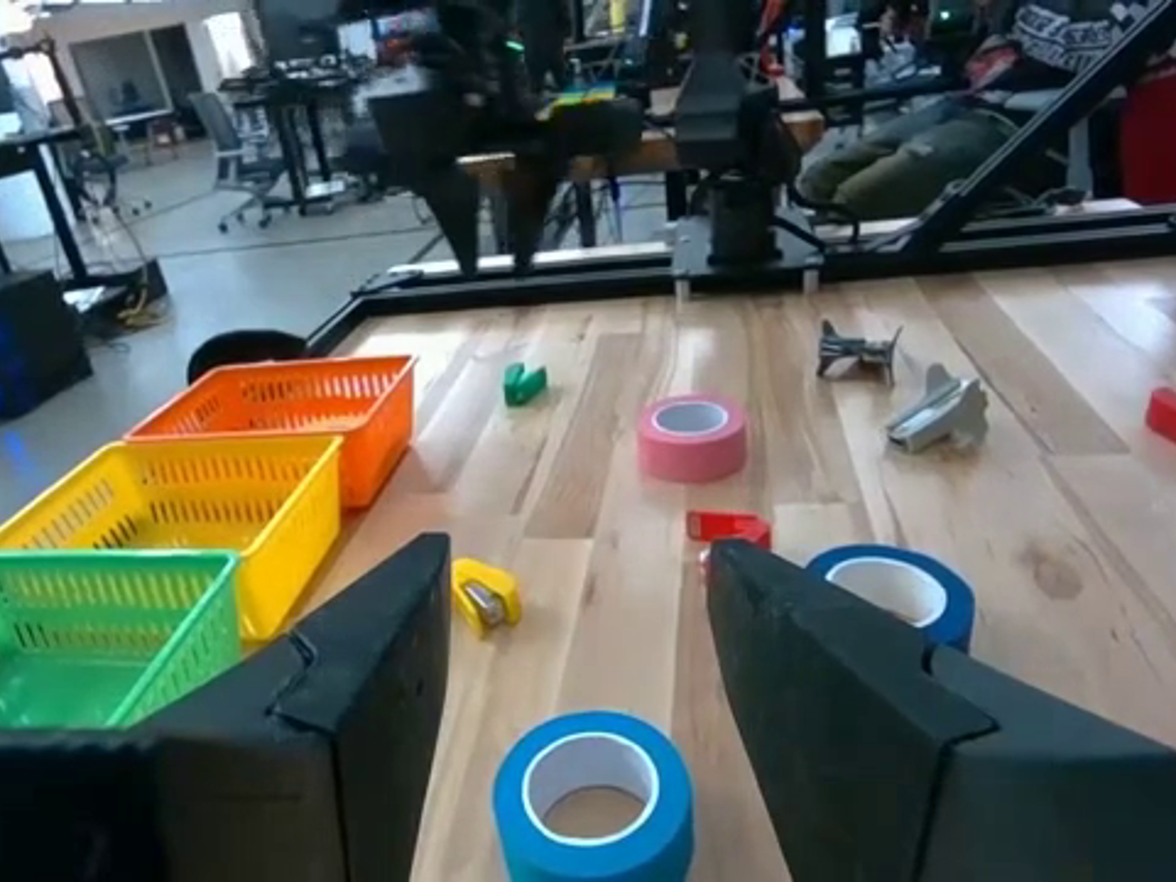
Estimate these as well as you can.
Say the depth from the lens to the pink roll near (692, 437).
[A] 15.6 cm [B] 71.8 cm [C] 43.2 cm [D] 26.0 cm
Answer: C
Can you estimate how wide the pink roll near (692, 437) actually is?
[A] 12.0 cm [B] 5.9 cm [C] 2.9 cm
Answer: B
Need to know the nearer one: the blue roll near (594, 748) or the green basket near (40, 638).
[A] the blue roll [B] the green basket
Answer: A
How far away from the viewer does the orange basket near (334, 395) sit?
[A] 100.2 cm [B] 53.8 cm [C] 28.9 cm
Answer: B
